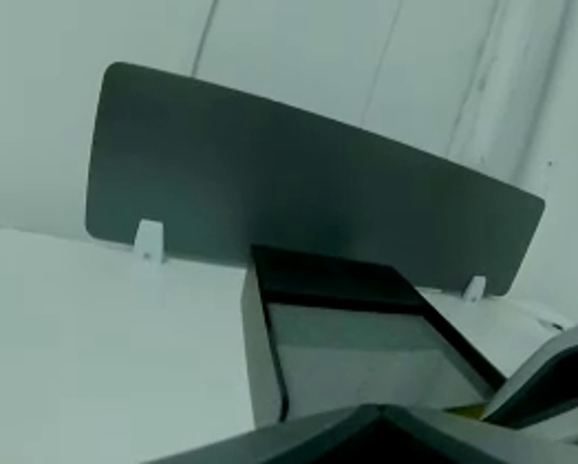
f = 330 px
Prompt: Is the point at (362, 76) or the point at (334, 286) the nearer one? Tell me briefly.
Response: It looks like the point at (334, 286) is nearer.

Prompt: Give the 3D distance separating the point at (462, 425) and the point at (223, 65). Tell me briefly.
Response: Close to 58.3 centimeters.

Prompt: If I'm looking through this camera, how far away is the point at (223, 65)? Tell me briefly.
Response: Looks like 53.2 centimeters.

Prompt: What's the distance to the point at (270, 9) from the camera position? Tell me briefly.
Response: Around 51.1 centimeters.

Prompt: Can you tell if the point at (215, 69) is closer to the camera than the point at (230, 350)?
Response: no

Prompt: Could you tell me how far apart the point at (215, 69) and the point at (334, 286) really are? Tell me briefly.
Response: 40.7 centimeters or so.

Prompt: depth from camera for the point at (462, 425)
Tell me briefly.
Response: Somewhere near 8.0 centimeters.

